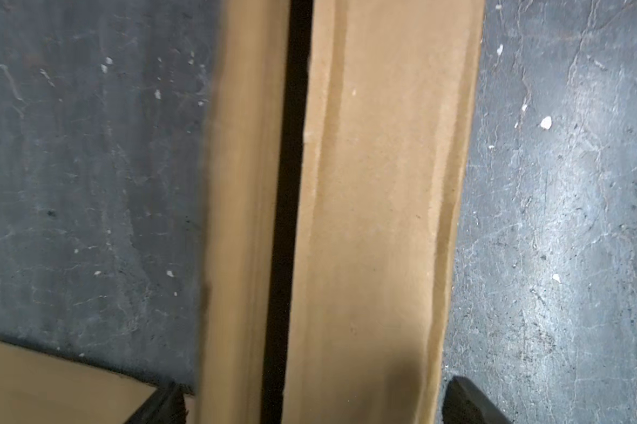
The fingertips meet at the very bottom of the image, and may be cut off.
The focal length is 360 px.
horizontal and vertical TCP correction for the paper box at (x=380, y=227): Right by 0.02 metres / up by 0.03 metres.
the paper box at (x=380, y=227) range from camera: 0.11 metres.
